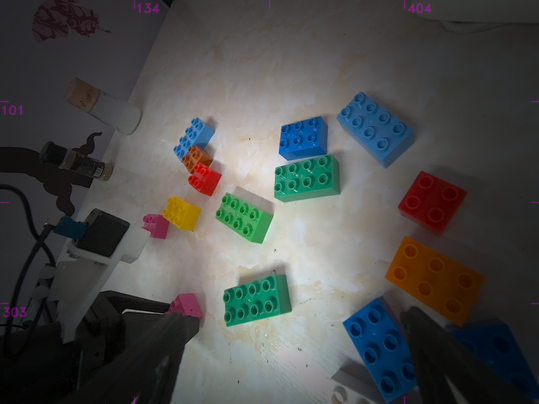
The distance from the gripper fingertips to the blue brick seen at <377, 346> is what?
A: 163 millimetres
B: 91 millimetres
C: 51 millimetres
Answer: B
